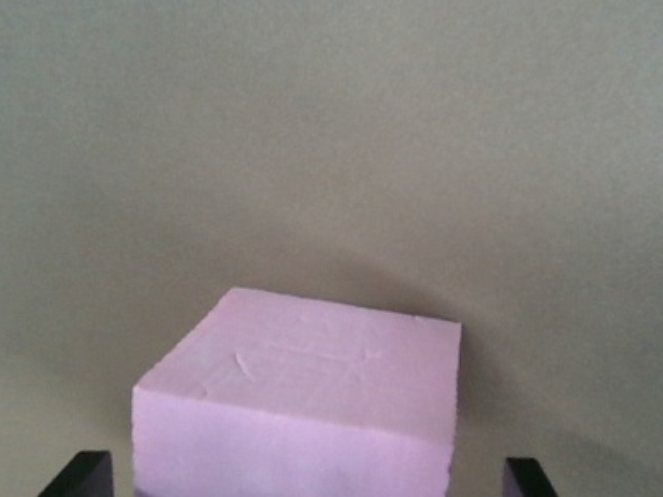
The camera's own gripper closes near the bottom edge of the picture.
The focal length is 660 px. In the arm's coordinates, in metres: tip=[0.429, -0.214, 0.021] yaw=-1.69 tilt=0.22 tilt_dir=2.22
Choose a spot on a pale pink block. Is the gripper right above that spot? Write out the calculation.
Pale pink block: pixel (299, 480)
Spot straight below the gripper: (308, 489)
Gap right in the picture ≈ 0.006 m
Gap up in the picture ≈ 0.025 m
Picture right, in the arm's axes = (cos(yaw), sin(yaw)) = (cos(-1.69), sin(-1.69)) = (-0.119, -0.993)
Picture up, in the arm's axes = (-sin(yaw), cos(yaw)) = (0.993, -0.119)
Move = gap right * picture right + gap up * picture up = 0.006 * (-0.119, -0.993) + 0.025 * (0.993, -0.119) = (0.024, -0.009) m
Goal = tip + move = (0.429, -0.214) + (0.024, -0.009) = (0.453, -0.223) m
Length of the move = sqrt(0.024^2 + (-0.009)^2) = 0.026 m
Lined up (within 0.02 m)? 0.026 >= 0.02, so no
